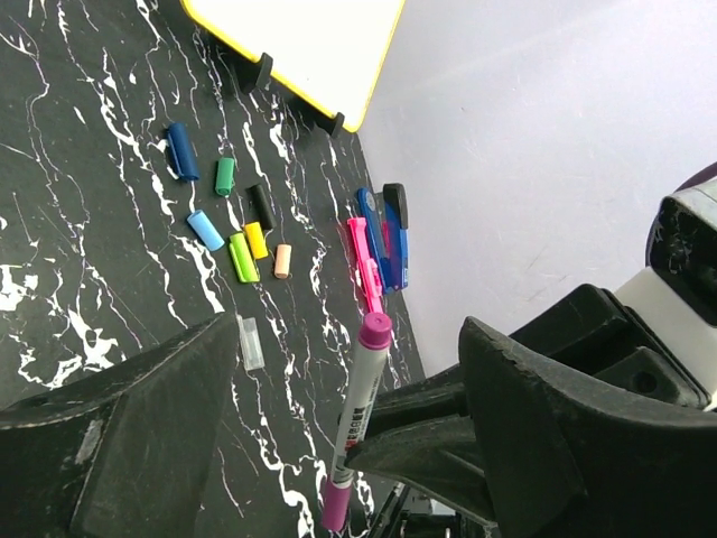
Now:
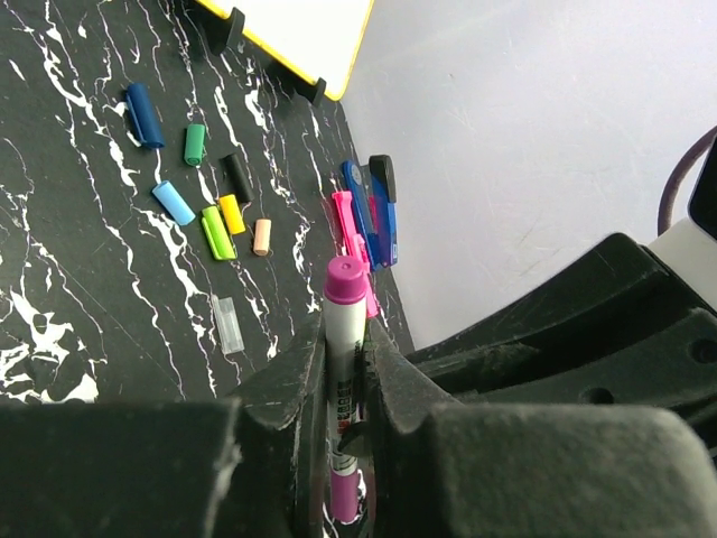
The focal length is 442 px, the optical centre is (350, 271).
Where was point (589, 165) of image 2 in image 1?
[595, 196]
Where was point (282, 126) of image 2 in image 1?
[303, 156]
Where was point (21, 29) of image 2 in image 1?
[84, 80]
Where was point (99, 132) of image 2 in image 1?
[143, 167]
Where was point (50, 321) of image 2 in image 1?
[99, 336]
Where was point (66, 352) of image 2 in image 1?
[111, 364]
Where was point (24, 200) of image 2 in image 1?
[81, 228]
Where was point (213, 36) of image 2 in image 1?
[243, 77]
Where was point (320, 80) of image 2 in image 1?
[339, 114]
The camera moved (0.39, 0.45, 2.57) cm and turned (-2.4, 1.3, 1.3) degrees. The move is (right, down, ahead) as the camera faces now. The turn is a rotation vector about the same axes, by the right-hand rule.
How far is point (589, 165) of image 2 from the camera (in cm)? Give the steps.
Same point in image 1: (595, 196)
Lens distortion: small
Corrected for the turn = (595, 196) rotated by (2.4, -1.3, -1.3) degrees = (582, 172)
Shift in x = 582 − 589 = -7 px, too small to triangulate
Depth ≈ 57.8 cm
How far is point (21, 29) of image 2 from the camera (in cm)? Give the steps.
Same point in image 1: (84, 80)
Lens distortion: small
Corrected for the turn = (84, 80) rotated by (2.4, -1.3, -1.3) degrees = (60, 61)
Shift in x = 60 − 21 = 39 px
Pixels from centre = 60 − 350 = -290 px
Depth = (focal length × move right − pixels from centre × move ahead) ÷ shift = (442 × 0.39 − (-290) × 2.57) ÷ 39 = (172.38 − (-745.3)) ÷ 39 = 917.68 ÷ 39 = 23.5 cm
